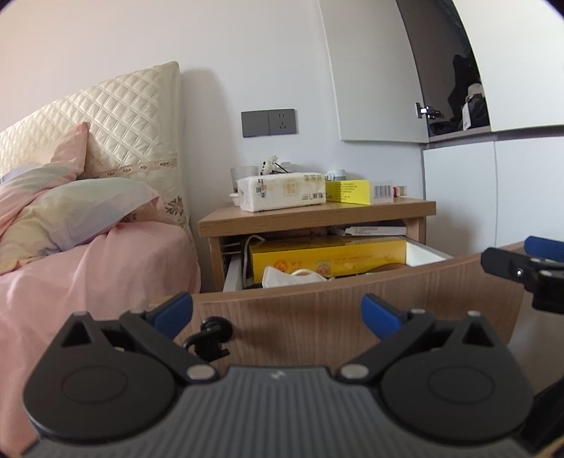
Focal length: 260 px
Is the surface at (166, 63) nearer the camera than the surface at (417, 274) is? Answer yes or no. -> No
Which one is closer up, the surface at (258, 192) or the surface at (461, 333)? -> surface at (461, 333)
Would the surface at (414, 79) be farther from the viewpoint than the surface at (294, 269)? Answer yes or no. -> Yes
